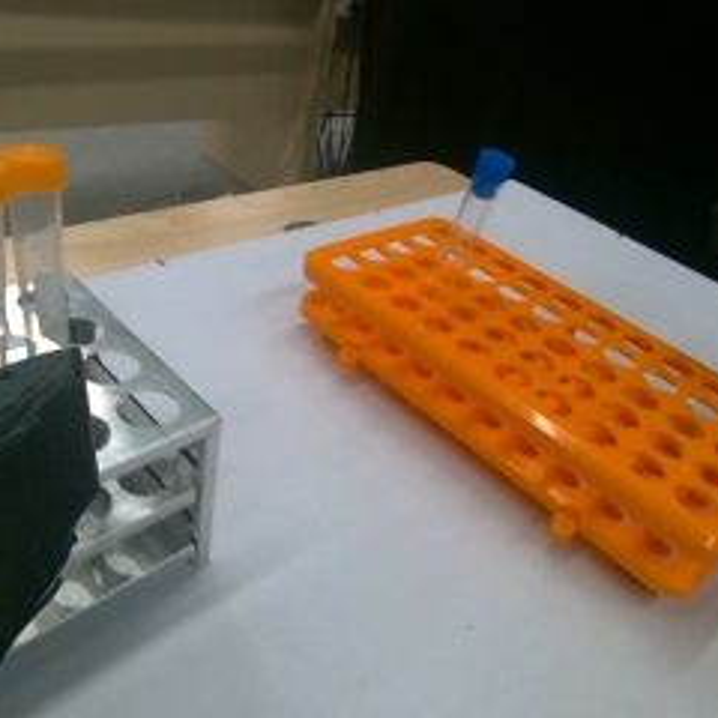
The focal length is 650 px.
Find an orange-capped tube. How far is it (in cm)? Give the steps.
Pixel: (34, 157)
Endpoints: (31, 144), (34, 312)
Size in the image = √((34 − 31)² + (312 − 144)²) = 168 px
True size ≈ 5.7 cm
Distance = focal length × true size / size in the image = 650 × 5.7 / 168 = 22.1 cm
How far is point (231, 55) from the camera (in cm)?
167.3
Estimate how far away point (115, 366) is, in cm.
21.6
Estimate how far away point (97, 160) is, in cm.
219.3
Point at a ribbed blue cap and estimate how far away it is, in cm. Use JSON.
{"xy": [495, 163], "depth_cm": 29.8}
